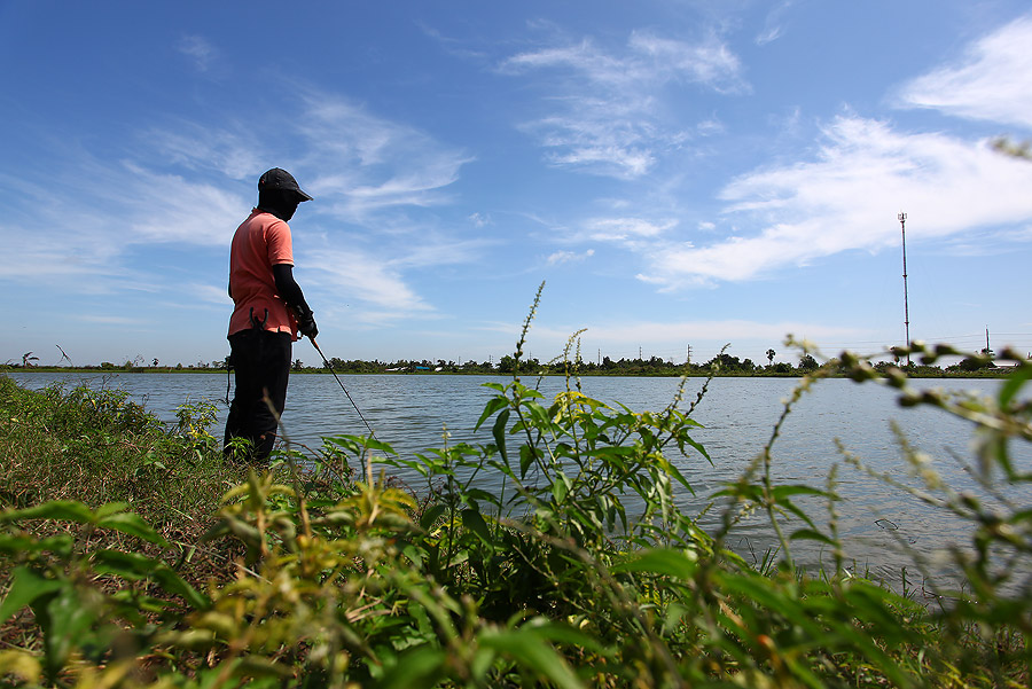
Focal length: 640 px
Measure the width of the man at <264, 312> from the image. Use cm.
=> Somewhere near 45.5 centimetres.
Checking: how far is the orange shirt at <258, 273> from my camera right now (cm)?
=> About 361.5 centimetres from the camera.
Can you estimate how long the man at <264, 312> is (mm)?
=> It comes to about 1644 millimetres.
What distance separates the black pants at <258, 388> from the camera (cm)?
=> Somewhere near 351.8 centimetres.
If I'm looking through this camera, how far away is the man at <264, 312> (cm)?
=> 358.0 centimetres or so.
